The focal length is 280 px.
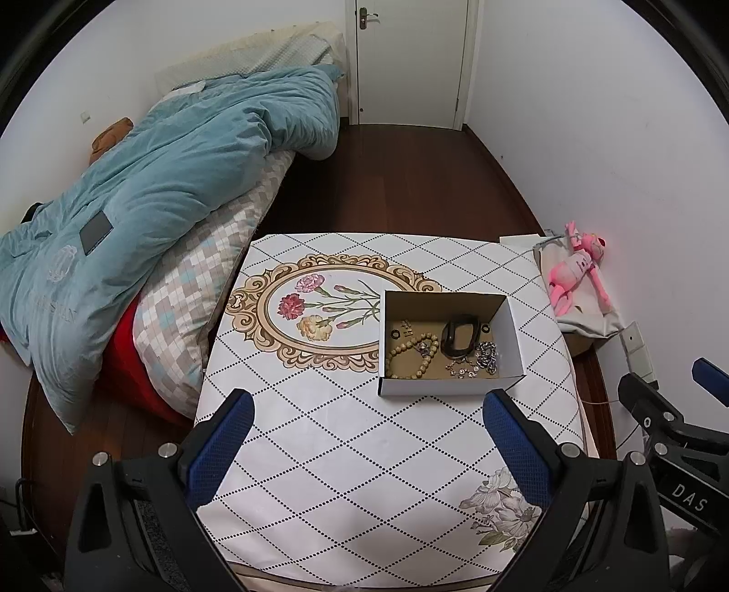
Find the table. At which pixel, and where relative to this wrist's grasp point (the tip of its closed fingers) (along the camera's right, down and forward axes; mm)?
(346, 436), offset (-26, 124, 192)

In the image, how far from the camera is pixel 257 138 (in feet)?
1.748

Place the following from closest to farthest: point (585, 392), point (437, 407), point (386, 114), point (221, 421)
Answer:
point (221, 421) → point (437, 407) → point (585, 392) → point (386, 114)

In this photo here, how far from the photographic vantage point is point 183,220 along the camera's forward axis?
0.418 meters

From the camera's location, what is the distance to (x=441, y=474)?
294 mm

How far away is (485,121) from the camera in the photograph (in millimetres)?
1502

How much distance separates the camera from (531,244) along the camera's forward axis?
0.820 meters

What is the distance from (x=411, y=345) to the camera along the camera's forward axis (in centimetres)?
38.5

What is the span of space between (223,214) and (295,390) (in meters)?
0.427

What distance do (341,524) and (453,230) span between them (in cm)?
119.9

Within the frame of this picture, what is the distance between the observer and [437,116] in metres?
1.829

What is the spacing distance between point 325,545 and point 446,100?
2507mm

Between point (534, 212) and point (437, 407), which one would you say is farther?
point (534, 212)

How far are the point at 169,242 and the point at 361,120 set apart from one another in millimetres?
2077

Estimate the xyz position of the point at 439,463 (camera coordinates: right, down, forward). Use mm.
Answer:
(89, 191, 302)

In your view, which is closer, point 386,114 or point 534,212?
point 534,212

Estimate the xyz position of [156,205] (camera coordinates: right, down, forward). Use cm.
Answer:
(-37.2, -18.5, 36.4)

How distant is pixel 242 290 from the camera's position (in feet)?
1.464

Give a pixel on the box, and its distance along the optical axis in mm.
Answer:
[513,335], 326 mm
